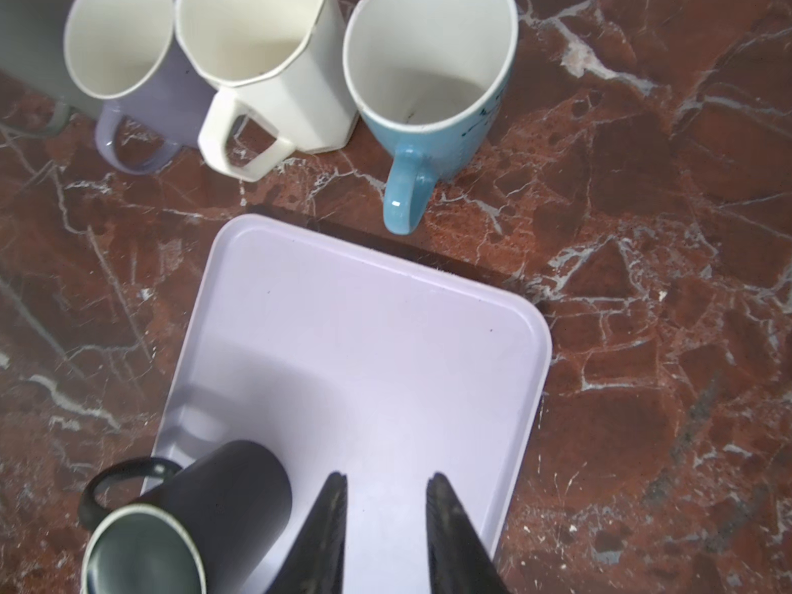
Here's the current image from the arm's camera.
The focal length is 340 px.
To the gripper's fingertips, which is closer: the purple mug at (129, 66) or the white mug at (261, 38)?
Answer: white mug
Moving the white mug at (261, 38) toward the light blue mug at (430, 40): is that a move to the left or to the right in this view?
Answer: right
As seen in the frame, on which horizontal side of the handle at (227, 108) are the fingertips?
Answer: right
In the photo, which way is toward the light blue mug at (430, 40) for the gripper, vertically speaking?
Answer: up
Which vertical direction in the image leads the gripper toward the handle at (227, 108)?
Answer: up
